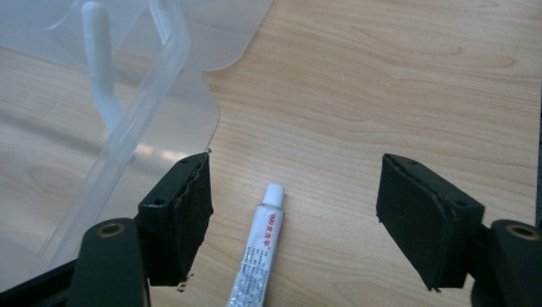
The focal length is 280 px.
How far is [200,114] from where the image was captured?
248mm

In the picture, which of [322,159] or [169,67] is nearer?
[169,67]

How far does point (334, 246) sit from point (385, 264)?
0.036 meters

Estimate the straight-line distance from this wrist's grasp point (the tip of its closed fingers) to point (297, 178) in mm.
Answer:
110

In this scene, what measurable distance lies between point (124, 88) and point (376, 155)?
239mm

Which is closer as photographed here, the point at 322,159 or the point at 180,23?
the point at 180,23

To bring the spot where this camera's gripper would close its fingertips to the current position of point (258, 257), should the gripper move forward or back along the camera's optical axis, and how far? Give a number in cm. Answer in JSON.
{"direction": "forward", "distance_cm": 7.5}

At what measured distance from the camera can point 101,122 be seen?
25.7 cm

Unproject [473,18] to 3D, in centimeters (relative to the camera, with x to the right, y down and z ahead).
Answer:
(18.8, -12.5, 25.6)

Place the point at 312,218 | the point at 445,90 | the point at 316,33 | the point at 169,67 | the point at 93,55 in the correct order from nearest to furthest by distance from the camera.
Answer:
1. the point at 93,55
2. the point at 169,67
3. the point at 312,218
4. the point at 445,90
5. the point at 316,33

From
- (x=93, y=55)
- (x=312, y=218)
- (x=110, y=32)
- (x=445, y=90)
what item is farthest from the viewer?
(x=110, y=32)

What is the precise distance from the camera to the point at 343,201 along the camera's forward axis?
0.692 ft

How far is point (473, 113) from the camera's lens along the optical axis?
0.224m

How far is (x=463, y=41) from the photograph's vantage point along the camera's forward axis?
248mm

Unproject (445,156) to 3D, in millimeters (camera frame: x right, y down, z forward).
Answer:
(136, 3, 215)

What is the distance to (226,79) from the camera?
0.850ft

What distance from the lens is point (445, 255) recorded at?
0.223 ft

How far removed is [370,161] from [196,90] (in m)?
0.166

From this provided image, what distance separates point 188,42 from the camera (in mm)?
161

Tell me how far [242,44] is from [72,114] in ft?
0.576

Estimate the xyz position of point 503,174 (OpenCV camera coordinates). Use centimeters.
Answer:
(17.3, 1.6, 20.6)

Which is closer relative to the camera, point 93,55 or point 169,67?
point 93,55

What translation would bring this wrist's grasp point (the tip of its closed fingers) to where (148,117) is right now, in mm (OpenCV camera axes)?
(-73, -26, 34)

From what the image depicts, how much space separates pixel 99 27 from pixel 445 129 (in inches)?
9.50

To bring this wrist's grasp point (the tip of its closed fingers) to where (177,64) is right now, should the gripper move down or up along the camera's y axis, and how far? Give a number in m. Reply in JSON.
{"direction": "up", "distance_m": 0.056}

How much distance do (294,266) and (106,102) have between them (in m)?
0.157

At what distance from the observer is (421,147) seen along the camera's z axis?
0.719 ft
